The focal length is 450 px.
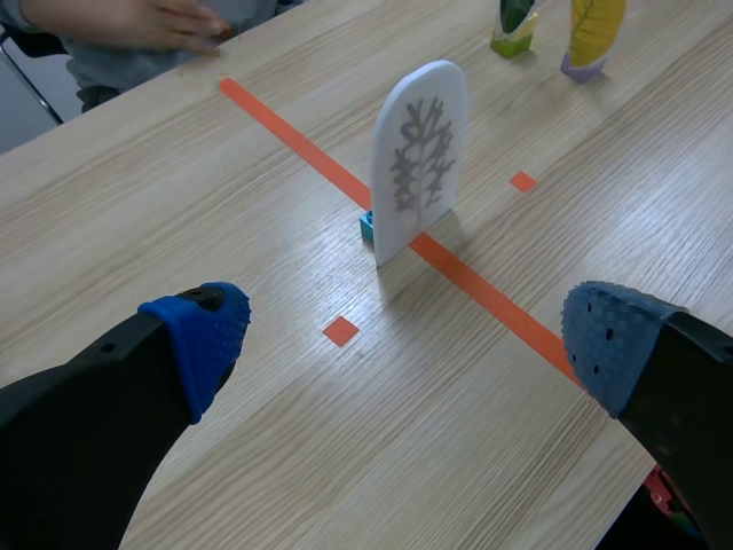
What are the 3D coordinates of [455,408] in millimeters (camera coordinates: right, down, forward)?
(58, 85, 307)

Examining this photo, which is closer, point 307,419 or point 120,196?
point 307,419

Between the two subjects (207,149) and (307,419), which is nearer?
(307,419)

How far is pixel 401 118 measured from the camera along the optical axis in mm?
266

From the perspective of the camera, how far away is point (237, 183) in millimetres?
417

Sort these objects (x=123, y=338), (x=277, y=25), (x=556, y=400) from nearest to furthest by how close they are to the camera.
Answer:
(x=123, y=338)
(x=556, y=400)
(x=277, y=25)

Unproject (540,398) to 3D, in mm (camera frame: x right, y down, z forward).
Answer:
(117, 79, 309)

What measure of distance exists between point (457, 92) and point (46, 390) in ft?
0.930

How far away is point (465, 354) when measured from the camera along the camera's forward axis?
326 mm

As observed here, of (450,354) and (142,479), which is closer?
(142,479)

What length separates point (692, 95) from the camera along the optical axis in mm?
452

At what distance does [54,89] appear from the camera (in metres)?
0.747

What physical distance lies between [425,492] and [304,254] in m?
0.202

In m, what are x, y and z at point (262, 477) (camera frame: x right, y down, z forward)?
(-0.070, 0.125, 0.290)

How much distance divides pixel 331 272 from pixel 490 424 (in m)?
0.166

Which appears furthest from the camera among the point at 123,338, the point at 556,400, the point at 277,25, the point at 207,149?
the point at 277,25

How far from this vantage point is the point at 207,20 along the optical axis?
20.79 inches

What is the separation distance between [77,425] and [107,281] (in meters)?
0.348

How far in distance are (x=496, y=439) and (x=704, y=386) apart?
23.8 centimetres

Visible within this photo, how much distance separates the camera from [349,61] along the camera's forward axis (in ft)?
1.641

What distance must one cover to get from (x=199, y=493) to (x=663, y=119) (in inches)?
20.39

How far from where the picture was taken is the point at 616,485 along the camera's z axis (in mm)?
280

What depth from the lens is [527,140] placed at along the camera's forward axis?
16.96 inches
